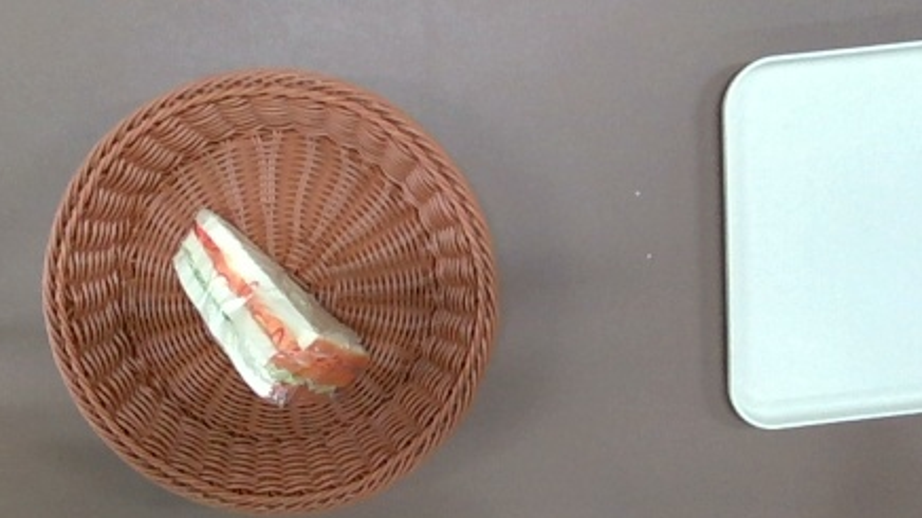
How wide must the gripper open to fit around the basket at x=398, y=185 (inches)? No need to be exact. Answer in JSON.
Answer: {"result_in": 11}
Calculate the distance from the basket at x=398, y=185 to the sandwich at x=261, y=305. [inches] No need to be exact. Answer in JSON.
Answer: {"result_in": 5}
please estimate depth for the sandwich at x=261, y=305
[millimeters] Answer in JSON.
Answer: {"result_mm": 481}
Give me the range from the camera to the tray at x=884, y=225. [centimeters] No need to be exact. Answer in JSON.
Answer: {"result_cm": 58}
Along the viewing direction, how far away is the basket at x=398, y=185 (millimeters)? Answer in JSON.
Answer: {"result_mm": 554}
